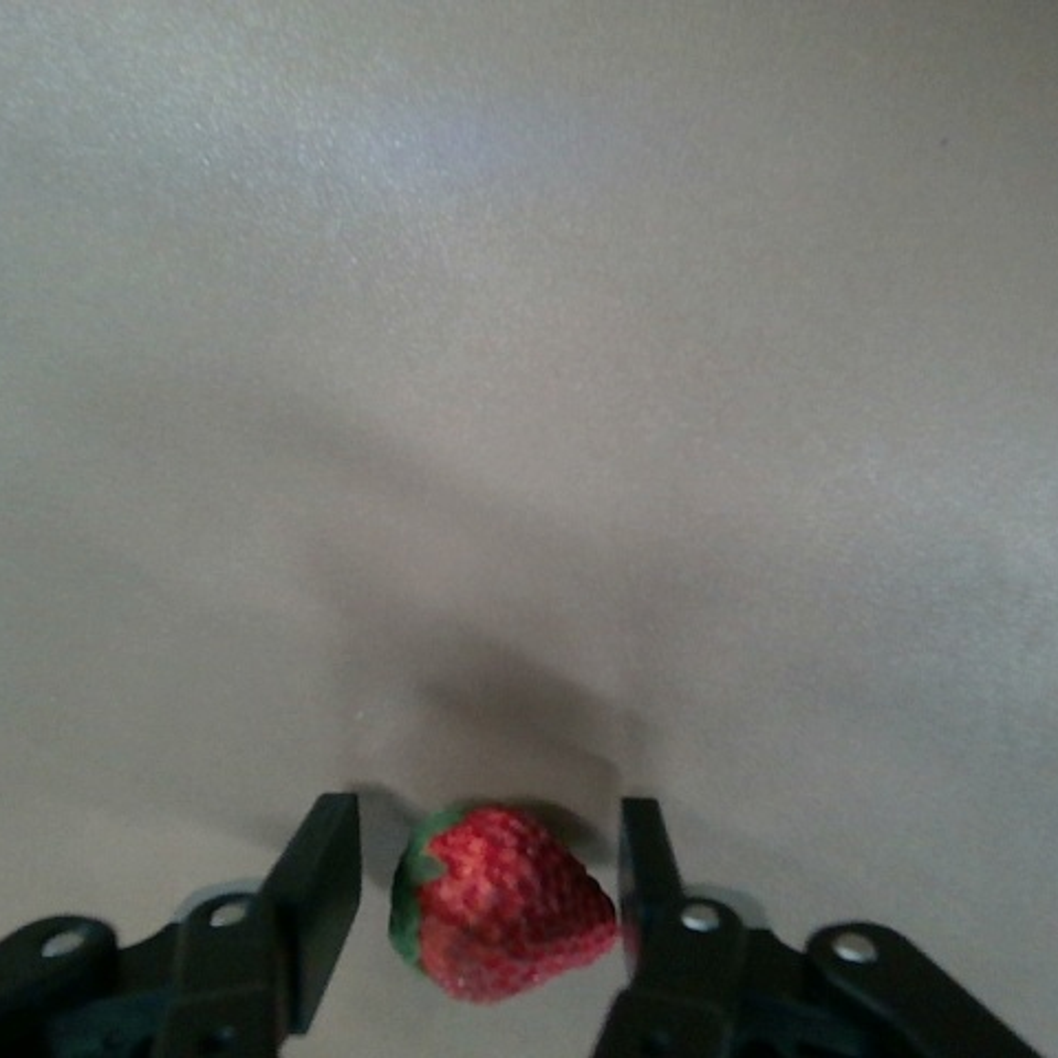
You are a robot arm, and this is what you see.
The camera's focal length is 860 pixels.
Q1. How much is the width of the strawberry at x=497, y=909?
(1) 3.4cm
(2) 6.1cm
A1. 1

